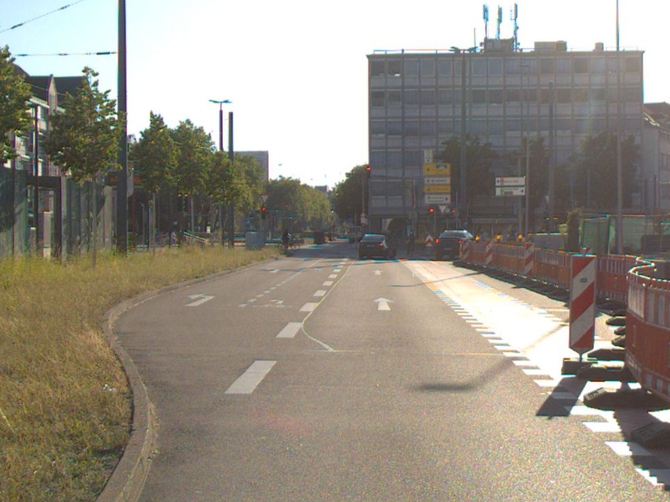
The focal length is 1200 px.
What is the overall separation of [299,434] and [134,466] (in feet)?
6.63

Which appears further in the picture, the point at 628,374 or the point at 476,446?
the point at 628,374

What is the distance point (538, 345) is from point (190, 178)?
127 ft

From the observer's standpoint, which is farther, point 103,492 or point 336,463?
point 336,463

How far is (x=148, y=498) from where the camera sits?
6941 millimetres

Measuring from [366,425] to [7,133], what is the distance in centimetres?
1772

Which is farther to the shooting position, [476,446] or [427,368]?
[427,368]

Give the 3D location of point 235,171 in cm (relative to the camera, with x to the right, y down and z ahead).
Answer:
(-540, -413, 6567)

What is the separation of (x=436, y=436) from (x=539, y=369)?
16.3ft

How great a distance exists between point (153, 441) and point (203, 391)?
9.77ft

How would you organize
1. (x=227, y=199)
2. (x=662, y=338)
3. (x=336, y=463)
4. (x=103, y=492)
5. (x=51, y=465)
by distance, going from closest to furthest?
(x=103, y=492) → (x=51, y=465) → (x=336, y=463) → (x=662, y=338) → (x=227, y=199)

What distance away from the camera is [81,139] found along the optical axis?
35282 millimetres

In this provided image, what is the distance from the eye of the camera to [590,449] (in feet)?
28.4

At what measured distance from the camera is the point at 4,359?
1279cm

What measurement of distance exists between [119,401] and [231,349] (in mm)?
5715

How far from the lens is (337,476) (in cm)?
765

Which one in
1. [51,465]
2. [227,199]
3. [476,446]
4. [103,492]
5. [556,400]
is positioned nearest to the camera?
[103,492]

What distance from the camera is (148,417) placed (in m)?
9.29

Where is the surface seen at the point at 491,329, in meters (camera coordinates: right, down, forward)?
(2.60, 1.24, 19.81)

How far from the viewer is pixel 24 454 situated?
24.5 ft

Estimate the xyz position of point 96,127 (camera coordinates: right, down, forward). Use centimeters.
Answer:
(-681, -337, 3461)

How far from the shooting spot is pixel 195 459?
822 centimetres

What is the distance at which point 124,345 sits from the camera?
16139 mm
